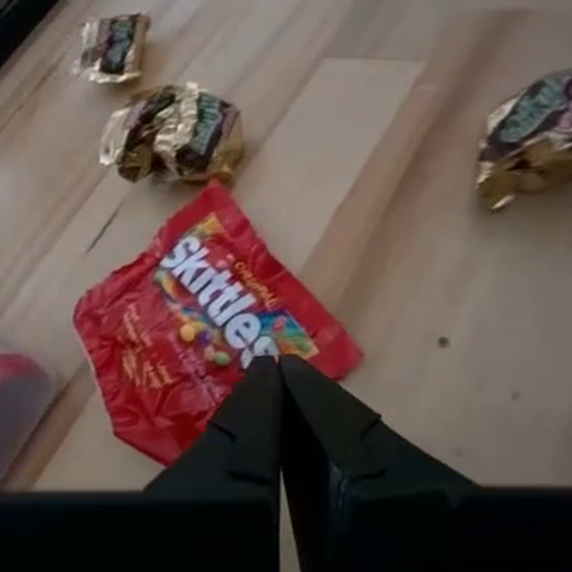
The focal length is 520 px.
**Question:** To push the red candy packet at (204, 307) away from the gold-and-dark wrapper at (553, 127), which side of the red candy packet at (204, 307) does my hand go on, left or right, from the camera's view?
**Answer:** right

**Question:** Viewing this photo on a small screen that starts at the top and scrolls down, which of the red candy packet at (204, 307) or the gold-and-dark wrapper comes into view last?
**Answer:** the red candy packet

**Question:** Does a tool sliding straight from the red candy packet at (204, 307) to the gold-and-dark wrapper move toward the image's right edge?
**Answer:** yes

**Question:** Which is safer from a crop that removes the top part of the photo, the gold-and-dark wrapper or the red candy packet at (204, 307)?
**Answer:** the red candy packet

